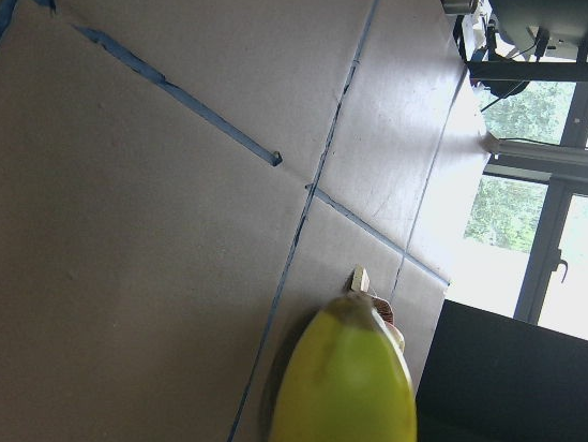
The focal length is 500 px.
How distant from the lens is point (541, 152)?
1.317 m

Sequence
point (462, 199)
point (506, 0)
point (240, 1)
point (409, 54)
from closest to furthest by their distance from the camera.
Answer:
point (240, 1), point (409, 54), point (506, 0), point (462, 199)

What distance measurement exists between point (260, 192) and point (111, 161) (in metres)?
0.191

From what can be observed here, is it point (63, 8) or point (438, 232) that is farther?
point (438, 232)

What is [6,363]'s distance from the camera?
33.2 cm

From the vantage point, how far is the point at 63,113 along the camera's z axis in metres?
0.331

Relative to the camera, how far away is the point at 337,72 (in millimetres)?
613

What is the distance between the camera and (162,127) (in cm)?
40.4

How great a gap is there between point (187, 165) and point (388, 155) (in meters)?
0.435

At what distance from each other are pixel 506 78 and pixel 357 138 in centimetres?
59.9

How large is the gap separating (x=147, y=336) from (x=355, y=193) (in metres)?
0.387

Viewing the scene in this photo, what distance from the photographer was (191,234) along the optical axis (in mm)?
458

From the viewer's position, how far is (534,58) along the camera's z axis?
3.820 feet

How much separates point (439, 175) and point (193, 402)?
719 mm

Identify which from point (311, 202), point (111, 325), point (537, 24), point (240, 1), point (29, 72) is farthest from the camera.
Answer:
point (537, 24)

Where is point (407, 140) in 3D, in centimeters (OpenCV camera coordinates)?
(19.2, -13.7, 84.9)

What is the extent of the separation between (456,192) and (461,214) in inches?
3.49

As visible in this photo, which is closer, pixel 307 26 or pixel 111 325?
pixel 111 325

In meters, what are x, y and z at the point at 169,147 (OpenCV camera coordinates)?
(-0.103, -0.061, 0.414)

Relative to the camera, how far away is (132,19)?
36.1 centimetres

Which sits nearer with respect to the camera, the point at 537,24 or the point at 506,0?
the point at 506,0

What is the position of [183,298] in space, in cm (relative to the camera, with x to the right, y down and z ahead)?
(-10.4, 7.3, 46.7)

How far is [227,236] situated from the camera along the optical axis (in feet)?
1.645
